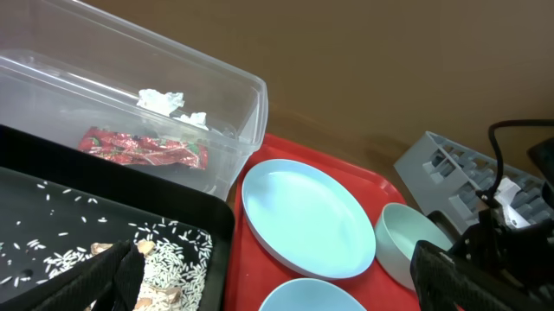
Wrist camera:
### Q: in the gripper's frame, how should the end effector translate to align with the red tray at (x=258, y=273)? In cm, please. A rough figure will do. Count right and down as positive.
[-2, 15]

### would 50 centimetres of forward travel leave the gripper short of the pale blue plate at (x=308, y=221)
Nope

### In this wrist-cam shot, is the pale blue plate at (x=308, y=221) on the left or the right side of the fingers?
right

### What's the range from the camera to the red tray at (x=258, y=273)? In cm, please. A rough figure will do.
28

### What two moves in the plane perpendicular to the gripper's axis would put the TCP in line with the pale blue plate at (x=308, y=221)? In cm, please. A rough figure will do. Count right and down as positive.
[4, 16]

